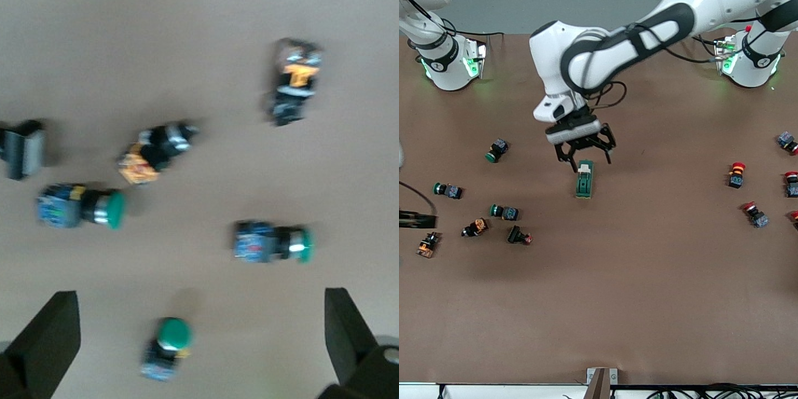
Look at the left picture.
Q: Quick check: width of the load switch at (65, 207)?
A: 0.037 meters
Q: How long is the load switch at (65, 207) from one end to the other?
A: It's 0.083 meters long.
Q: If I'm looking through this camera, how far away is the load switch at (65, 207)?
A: The camera is 0.401 meters from the load switch at (65, 207).
